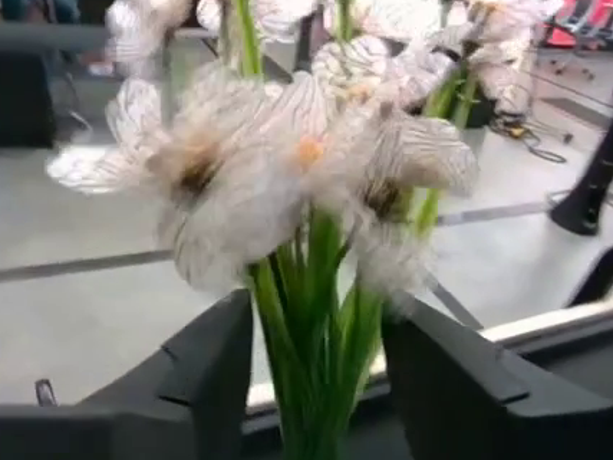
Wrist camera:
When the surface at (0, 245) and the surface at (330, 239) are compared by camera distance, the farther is the surface at (0, 245).
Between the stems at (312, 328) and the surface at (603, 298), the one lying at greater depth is the surface at (603, 298).
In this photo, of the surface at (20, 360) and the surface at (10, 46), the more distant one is the surface at (10, 46).
